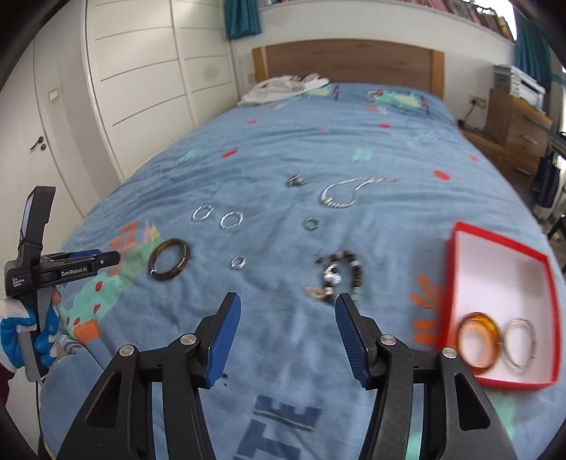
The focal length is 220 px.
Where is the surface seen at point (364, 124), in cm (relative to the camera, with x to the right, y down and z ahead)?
(28.2, -42.8, 68.4)

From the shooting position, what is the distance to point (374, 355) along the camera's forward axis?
0.07 meters

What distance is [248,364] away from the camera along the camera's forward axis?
189mm

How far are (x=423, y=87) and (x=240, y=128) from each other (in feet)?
4.70

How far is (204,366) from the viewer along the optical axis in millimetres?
63

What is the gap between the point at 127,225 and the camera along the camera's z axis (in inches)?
15.44

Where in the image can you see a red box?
(502, 304)

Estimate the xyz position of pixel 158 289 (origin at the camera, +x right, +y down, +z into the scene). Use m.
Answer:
(-0.186, 0.069, 0.269)

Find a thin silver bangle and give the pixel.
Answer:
(520,342)

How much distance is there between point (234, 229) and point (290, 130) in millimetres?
476

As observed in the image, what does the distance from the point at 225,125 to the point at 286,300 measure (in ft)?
3.02

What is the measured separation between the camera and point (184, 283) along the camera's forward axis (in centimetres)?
27.3

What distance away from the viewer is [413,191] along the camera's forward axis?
35.0 centimetres

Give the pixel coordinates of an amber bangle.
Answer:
(480, 341)

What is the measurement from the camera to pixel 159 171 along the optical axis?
596 mm

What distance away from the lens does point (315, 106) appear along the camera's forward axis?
3.142 feet

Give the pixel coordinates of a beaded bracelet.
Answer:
(336,276)

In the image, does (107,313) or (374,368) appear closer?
(374,368)

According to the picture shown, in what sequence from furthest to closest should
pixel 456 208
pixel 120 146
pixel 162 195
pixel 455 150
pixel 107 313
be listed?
pixel 120 146
pixel 455 150
pixel 162 195
pixel 456 208
pixel 107 313

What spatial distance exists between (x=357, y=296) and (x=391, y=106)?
1.22 m

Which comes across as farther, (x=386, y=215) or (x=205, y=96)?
(x=205, y=96)
